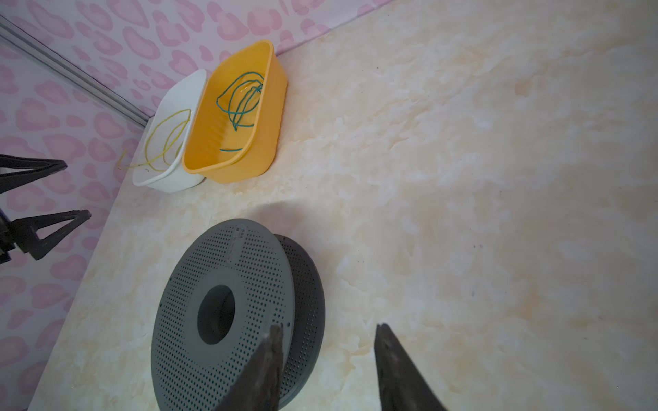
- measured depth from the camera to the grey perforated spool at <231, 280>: 9.8 in
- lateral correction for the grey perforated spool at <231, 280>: left
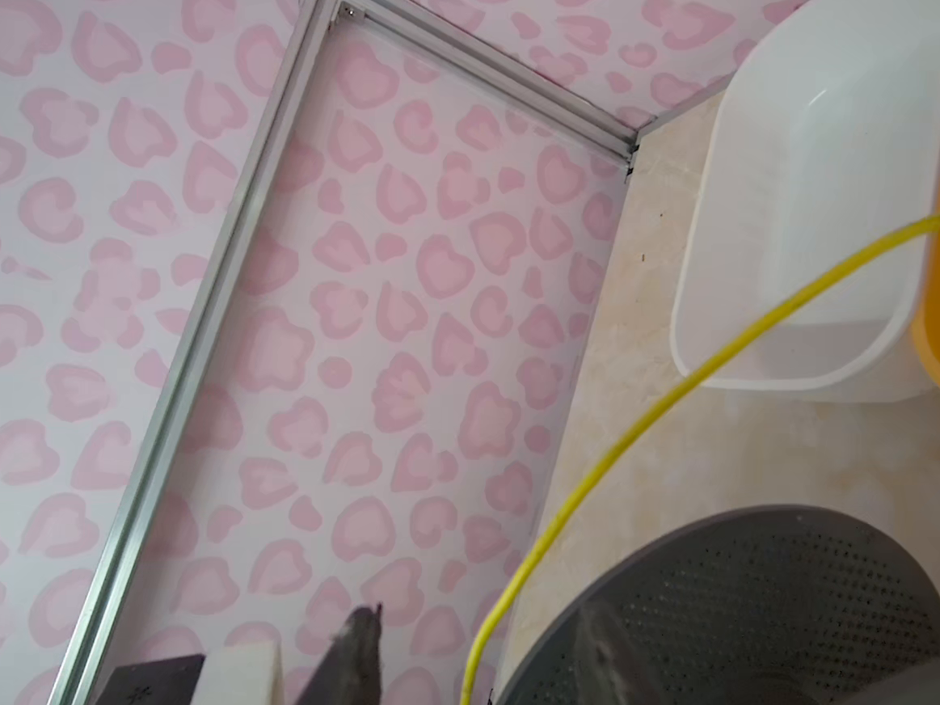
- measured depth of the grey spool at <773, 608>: 7.1 in
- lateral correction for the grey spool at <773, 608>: right
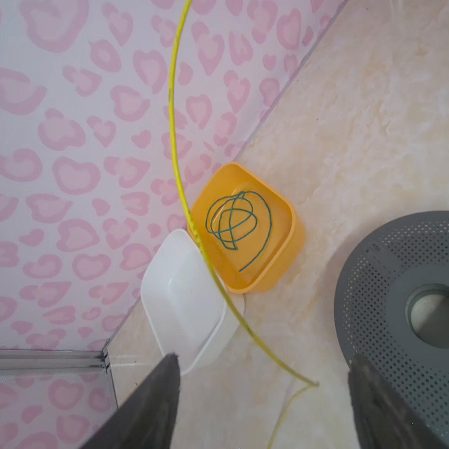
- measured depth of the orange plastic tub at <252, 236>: 19.1 in
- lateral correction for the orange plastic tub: left
